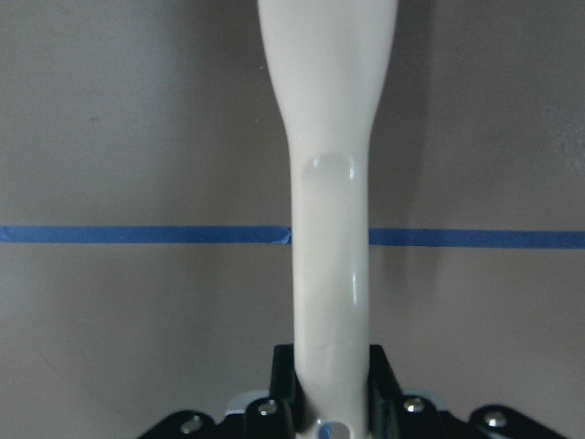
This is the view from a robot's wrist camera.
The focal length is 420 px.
distance between the surface at 236,393 and the surface at 62,197 ... 6 inches
closest between the surface at 254,76 and the surface at 379,83 ... The surface at 379,83
the surface at 303,412 depth (from camera) ... 5 inches
